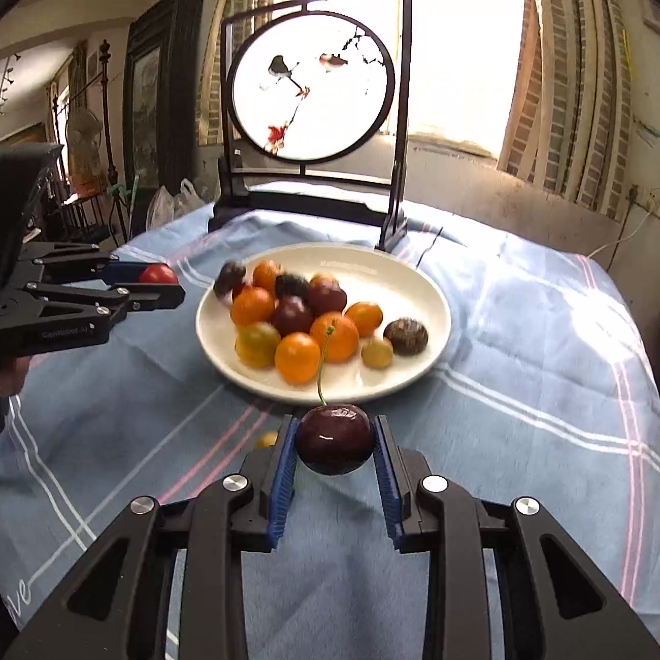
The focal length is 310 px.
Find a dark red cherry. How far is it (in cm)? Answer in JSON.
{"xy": [335, 447], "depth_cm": 10.4}
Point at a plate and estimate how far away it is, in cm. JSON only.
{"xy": [428, 300], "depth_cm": 33.0}
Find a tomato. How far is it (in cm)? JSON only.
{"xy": [158, 274], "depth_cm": 19.1}
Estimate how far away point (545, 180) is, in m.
0.65
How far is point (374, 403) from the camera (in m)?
0.26
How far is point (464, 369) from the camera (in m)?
0.29
